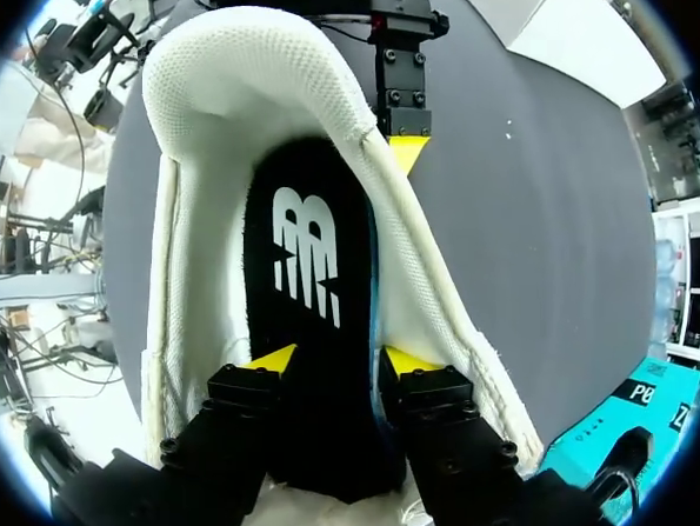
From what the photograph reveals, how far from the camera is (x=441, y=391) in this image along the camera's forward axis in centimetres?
6.7

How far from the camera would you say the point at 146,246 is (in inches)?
5.49

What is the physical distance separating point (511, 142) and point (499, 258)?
90mm

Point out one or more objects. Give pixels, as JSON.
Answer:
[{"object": "black insole", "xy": [311, 252]}]

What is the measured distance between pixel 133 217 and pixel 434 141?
0.231 meters

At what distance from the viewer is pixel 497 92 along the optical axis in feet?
0.471

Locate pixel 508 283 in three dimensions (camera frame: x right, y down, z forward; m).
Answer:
(0.106, 0.014, 0.142)

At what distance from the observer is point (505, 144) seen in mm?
143

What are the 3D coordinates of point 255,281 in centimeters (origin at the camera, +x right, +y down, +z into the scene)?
(-4.7, 1.0, 11.8)

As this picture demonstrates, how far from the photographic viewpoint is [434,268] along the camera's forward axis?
0.244 feet

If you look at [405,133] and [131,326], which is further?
[131,326]

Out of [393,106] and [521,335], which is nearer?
[393,106]

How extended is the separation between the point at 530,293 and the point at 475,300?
0.049 meters

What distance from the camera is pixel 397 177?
0.208ft

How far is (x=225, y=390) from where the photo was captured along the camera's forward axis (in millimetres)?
67

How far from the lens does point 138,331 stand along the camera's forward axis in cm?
13.9

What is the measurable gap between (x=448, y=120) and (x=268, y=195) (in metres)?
0.130
